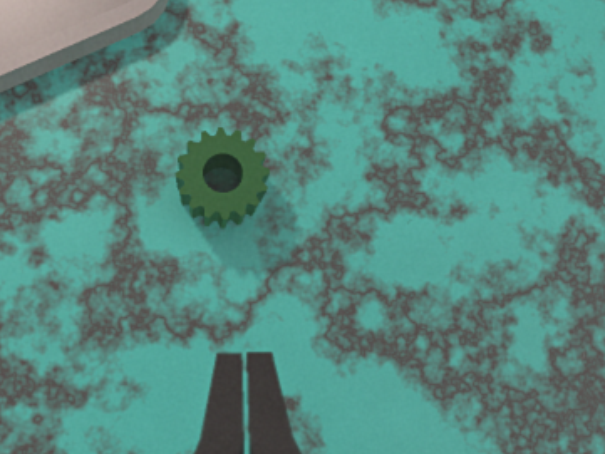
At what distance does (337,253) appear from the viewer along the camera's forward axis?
0.250 m

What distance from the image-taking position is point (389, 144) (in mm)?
259

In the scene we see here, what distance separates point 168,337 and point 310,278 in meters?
0.056

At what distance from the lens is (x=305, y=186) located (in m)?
0.252

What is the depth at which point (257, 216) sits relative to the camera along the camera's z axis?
0.247 metres

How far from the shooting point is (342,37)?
26.2 centimetres

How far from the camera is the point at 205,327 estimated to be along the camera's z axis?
0.783 feet

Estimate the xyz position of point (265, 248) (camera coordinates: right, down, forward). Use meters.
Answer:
(-0.014, 0.008, 0.246)

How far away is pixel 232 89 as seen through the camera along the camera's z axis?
0.829 ft

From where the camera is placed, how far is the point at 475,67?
26.9 cm

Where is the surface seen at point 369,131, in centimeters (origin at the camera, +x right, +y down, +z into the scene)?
(2.6, -3.7, 25.9)
